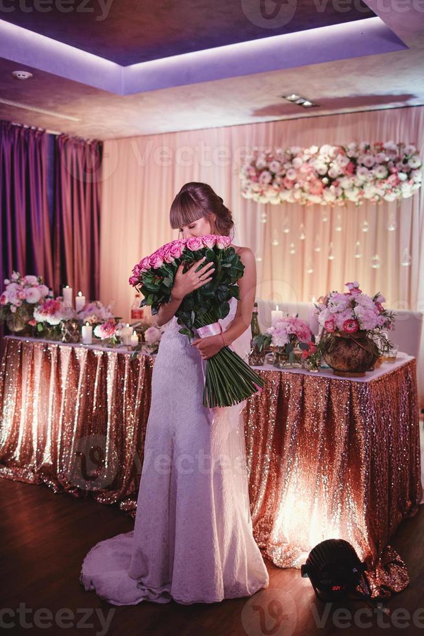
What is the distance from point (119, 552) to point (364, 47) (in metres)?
3.43

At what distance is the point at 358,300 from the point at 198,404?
3.11 ft

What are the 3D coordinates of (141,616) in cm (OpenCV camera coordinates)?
(-29, 125, 253)

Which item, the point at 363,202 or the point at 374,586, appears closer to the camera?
the point at 374,586

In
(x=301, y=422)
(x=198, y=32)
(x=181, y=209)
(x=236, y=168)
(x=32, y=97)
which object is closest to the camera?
(x=181, y=209)

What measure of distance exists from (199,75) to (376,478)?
11.0 feet

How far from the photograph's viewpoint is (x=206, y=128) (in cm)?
680

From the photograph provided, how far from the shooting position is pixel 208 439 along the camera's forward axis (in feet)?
8.43

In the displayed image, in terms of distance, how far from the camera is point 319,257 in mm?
6195

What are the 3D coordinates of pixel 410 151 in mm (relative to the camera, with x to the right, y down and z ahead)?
(1667, -1400, 5094)

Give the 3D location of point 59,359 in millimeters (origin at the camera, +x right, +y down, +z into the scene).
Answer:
(-1026, 277, 4066)

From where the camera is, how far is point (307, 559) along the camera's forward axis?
273cm

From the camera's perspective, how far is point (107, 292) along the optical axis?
304 inches

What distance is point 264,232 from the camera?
21.4 feet

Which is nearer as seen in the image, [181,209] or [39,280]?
[181,209]

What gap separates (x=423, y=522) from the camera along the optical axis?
136 inches

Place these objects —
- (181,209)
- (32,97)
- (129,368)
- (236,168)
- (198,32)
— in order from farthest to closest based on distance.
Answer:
(236,168), (32,97), (198,32), (129,368), (181,209)

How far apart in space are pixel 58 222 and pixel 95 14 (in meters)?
3.16

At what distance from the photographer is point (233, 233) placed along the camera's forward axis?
2.77m

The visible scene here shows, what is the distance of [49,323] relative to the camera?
4223mm

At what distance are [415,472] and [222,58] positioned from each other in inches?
130

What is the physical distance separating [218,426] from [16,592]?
1162mm
